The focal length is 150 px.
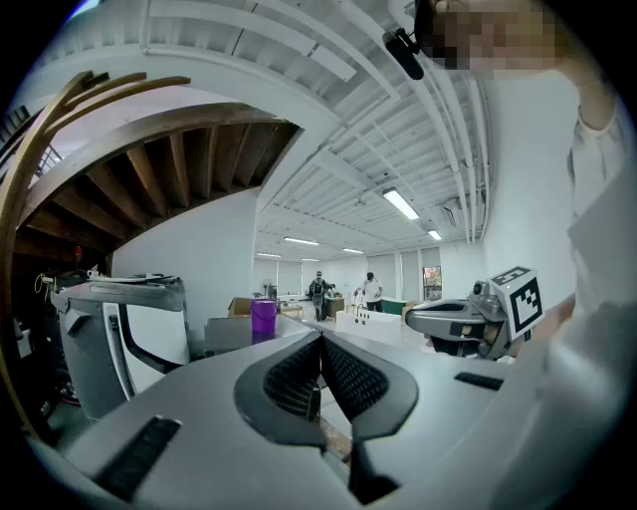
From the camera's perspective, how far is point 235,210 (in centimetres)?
188.6

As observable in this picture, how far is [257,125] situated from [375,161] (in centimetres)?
146.9

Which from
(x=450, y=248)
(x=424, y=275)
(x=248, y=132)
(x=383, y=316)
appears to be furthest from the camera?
(x=424, y=275)

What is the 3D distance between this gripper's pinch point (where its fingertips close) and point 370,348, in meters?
0.041

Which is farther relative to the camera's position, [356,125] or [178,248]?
[178,248]

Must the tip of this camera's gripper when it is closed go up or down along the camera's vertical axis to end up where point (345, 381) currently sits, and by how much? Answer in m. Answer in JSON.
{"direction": "down", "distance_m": 0.018}

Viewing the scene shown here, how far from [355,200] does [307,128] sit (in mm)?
1763

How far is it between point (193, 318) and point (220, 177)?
5.636 ft

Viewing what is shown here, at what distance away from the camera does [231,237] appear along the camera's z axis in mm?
1841

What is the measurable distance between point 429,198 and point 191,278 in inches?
153.75

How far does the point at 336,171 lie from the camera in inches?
66.02

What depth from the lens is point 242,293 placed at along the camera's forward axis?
190.3 centimetres

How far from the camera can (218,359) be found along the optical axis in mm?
60

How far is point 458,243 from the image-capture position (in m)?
3.969

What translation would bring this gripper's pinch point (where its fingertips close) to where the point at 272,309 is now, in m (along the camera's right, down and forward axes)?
(-0.271, 0.256, 0.702)

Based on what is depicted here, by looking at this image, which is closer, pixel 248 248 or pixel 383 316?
pixel 248 248

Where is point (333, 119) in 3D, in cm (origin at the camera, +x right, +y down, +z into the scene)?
(12.6, -109.1, 95.4)

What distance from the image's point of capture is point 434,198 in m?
2.282

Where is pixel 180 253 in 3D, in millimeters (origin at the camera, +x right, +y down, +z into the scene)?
(-1615, -21, 1401)

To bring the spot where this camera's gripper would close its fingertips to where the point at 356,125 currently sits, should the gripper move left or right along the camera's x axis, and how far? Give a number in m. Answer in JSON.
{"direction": "right", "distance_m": 0.301}

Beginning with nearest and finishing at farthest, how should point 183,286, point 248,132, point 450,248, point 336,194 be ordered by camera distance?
point 248,132
point 183,286
point 336,194
point 450,248

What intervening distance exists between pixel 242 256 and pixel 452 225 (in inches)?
178.77

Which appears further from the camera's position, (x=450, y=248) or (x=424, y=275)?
(x=424, y=275)

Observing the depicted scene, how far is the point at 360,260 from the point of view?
18.891ft

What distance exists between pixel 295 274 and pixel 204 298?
488.2 centimetres

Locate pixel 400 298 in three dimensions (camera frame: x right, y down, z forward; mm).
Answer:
(3000, 1570, 4961)

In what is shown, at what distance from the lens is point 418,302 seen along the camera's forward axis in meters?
4.613
